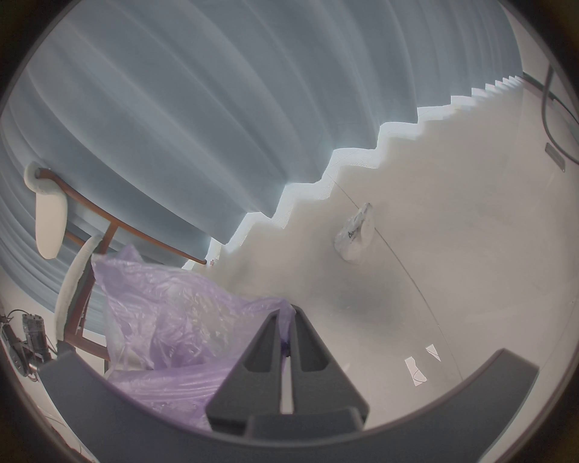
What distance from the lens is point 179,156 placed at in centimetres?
36.3

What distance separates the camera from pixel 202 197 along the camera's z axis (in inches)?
17.57

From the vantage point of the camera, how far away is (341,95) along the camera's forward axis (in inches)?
11.67

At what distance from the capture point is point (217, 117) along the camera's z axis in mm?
304

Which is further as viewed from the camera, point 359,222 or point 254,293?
point 254,293

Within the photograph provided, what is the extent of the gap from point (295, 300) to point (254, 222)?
0.330 meters

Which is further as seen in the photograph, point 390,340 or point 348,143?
point 348,143

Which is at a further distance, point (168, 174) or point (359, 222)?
point (168, 174)

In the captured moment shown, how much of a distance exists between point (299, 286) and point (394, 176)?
374 millimetres

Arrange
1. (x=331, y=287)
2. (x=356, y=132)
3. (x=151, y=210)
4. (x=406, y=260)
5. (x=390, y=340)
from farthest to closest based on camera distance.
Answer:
(x=151, y=210) → (x=356, y=132) → (x=331, y=287) → (x=406, y=260) → (x=390, y=340)

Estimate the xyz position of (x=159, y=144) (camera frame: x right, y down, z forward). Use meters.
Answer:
(-0.354, -0.240, 0.313)

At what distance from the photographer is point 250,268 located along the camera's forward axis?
1.529ft

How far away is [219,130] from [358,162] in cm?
40.6

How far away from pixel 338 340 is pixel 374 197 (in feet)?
1.099

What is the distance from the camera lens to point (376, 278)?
0.896 feet

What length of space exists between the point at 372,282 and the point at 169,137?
566 mm

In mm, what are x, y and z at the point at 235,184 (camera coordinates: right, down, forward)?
(-136, -124, 381)

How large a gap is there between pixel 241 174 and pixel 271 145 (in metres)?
0.115

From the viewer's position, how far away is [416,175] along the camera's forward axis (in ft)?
1.024

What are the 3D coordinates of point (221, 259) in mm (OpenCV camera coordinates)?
(-256, 104, 567)

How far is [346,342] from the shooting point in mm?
243

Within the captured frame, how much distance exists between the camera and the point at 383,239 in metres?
0.301

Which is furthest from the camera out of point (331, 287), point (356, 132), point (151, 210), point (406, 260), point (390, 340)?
point (151, 210)
